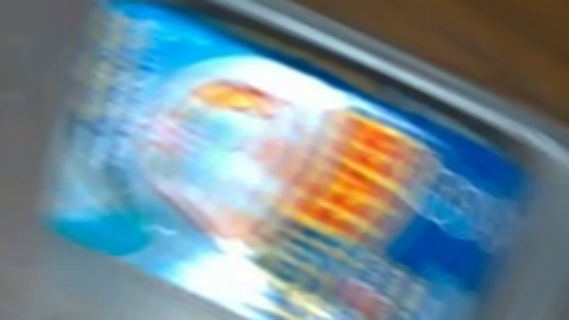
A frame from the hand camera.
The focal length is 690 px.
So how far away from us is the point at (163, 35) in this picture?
294 mm
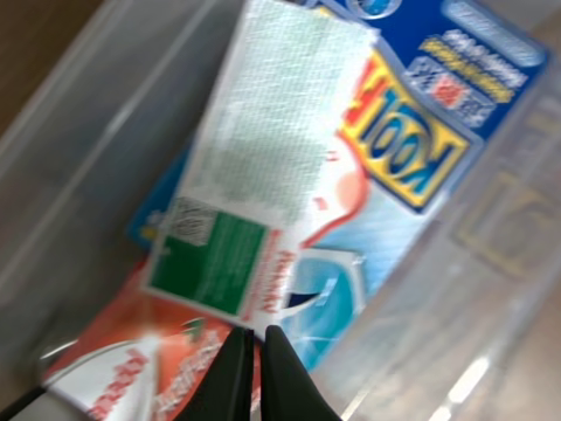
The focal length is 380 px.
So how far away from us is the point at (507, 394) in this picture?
191 mm
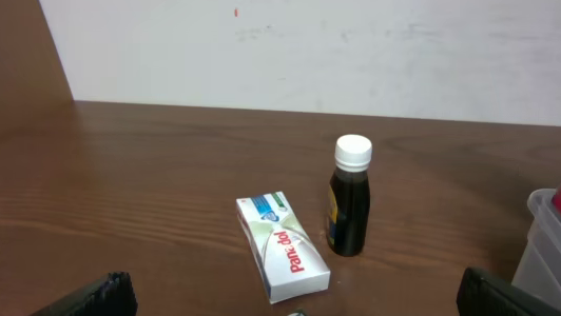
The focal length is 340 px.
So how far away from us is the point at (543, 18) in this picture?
468 mm
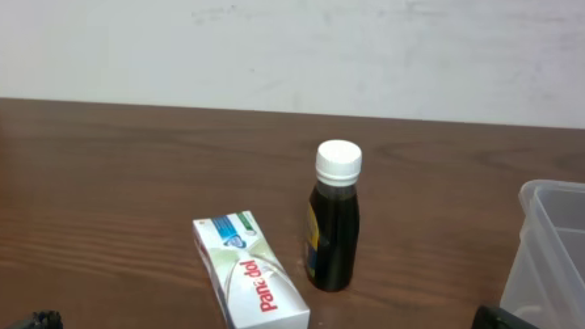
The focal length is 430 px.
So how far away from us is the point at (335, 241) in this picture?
300 mm
